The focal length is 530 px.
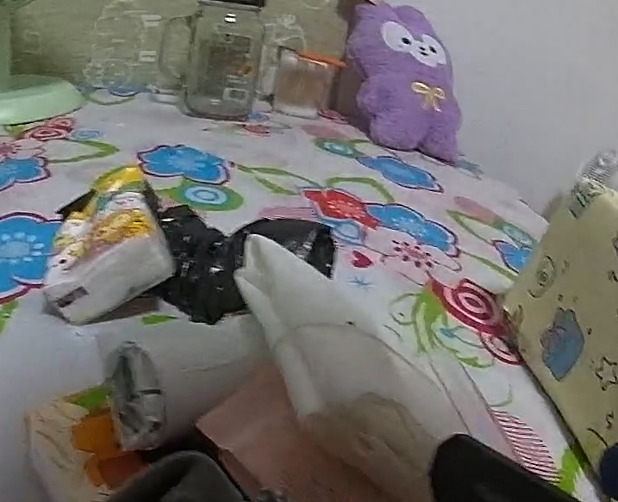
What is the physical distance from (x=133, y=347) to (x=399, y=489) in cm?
8.0

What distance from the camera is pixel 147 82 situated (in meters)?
0.634

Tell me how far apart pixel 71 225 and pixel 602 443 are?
261mm

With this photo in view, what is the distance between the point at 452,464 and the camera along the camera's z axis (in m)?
0.113

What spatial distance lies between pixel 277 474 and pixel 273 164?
1.130ft

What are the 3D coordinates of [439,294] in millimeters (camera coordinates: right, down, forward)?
(77, 23, 309)

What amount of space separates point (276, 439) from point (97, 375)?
0.088m

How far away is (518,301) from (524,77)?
2.116 feet

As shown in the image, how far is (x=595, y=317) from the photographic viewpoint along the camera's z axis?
222 mm

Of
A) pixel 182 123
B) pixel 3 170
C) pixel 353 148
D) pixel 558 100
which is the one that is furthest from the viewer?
pixel 558 100

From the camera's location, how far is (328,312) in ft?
0.498

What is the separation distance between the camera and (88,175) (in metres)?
0.345

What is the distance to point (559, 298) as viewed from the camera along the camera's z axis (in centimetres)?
24.6

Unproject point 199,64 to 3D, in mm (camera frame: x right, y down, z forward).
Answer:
(-98, -194, 512)

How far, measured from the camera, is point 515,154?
0.845 m

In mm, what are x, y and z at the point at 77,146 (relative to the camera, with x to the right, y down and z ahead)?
(-179, -91, 396)

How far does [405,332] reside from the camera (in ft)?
0.854

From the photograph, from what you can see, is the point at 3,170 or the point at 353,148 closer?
the point at 3,170

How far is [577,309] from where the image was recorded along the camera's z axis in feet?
0.767

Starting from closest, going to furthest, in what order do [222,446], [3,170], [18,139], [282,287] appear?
[222,446] → [282,287] → [3,170] → [18,139]

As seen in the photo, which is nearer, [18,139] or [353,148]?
[18,139]

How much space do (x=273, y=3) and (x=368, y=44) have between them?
0.426ft

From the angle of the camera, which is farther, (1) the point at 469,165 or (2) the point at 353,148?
(1) the point at 469,165
